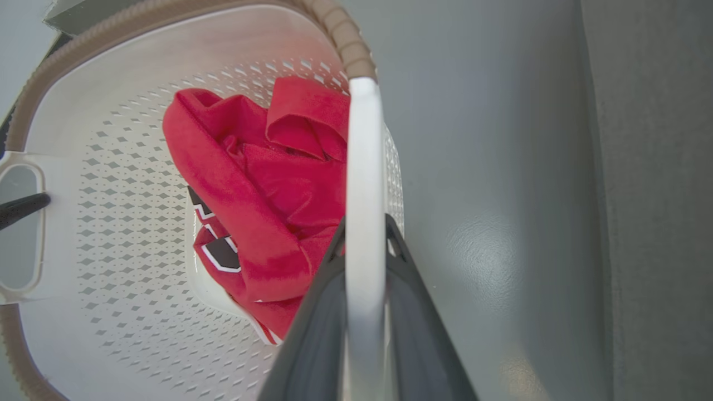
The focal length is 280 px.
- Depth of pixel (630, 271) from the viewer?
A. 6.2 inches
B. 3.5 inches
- A
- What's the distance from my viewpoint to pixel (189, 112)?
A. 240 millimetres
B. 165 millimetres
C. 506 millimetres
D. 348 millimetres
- B
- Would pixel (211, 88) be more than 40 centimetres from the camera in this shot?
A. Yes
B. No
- B
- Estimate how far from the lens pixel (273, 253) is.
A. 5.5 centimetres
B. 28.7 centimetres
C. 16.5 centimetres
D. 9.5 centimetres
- C
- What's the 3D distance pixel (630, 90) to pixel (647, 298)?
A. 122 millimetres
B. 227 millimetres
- A
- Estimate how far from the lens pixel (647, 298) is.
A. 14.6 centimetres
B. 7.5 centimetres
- A
